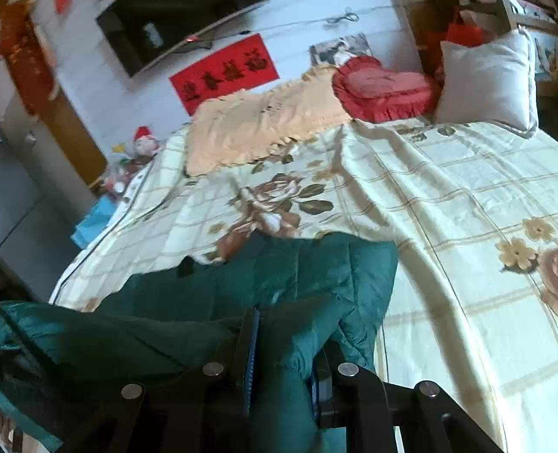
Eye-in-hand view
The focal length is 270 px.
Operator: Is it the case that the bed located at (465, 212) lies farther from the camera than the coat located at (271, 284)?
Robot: Yep.
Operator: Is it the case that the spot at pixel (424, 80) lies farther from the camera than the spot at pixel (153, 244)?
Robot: Yep.
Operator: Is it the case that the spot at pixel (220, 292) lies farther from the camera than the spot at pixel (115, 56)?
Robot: Nope.
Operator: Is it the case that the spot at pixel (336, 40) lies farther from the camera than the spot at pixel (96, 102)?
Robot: Nope.
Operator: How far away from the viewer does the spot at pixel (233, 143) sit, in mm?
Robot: 952 millimetres.
